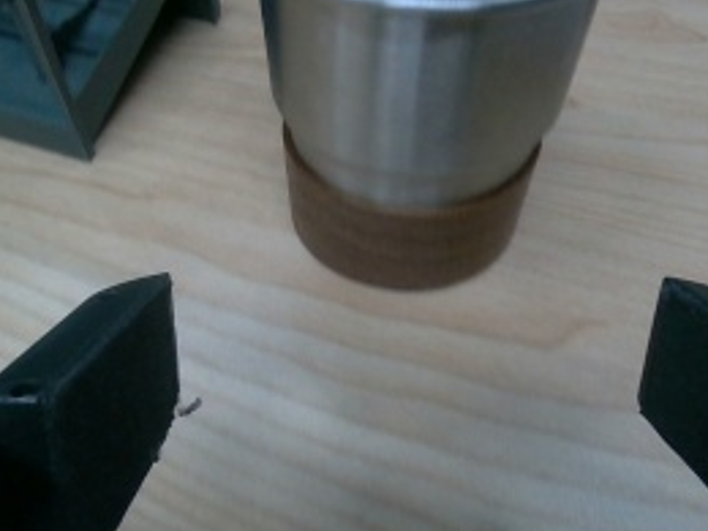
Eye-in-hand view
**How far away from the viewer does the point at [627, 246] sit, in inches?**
6.8 inches

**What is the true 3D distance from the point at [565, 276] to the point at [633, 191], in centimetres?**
4.4 centimetres

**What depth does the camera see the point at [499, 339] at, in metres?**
0.153 metres

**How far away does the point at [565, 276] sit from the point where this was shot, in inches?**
6.6 inches

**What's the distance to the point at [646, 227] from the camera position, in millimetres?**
178 millimetres

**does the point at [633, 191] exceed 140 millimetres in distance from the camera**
yes

